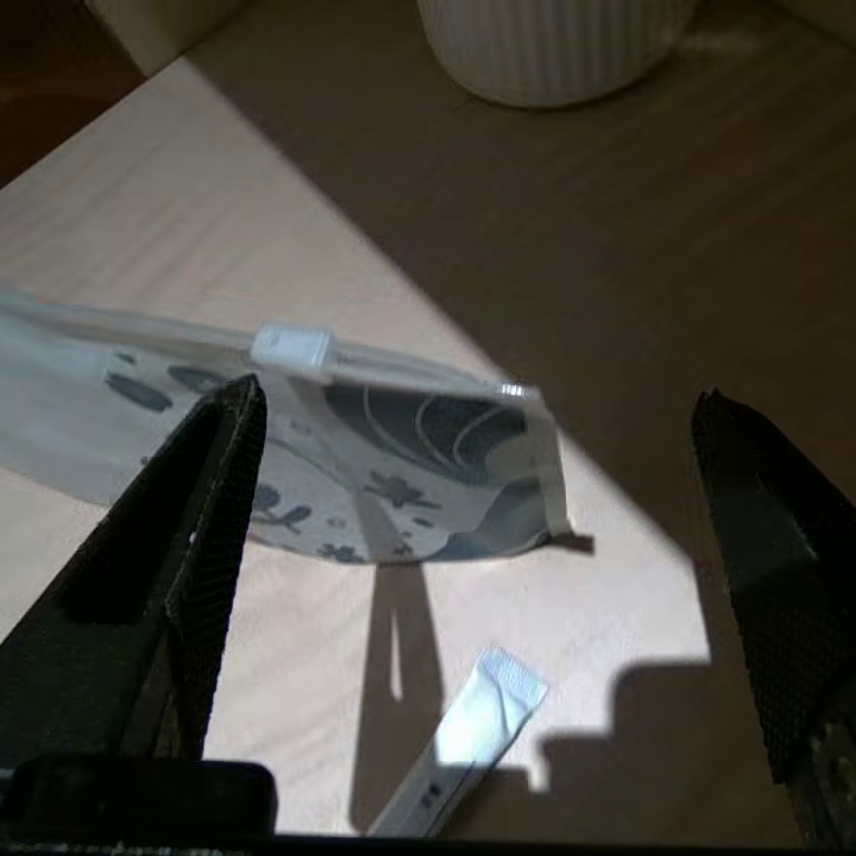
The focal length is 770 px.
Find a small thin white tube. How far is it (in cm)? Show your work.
Position in the image: (501, 697)
Edges: (432, 740), (484, 773)
Size in the image = √((484 - 432)² + (773 - 740)²) = 62 px
Actual size ≈ 1.3 cm
Distance from the camera = focal length · actual size / size in the image = 770 · 1.3 / 62 = 16.1 cm
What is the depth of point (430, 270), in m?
0.234
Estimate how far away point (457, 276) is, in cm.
23.1
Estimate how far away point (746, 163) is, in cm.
22.2
